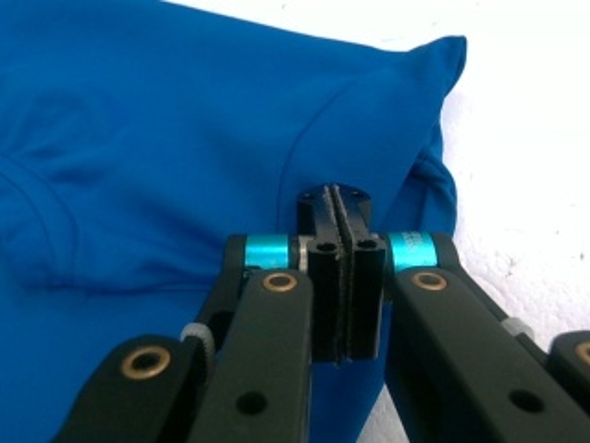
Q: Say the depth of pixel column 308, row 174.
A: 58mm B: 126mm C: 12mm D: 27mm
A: B
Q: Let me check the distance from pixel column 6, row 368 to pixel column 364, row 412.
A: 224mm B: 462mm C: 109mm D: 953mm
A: C
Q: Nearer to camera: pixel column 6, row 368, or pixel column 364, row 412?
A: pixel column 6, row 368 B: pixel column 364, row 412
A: B
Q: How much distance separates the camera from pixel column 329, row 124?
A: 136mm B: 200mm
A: A
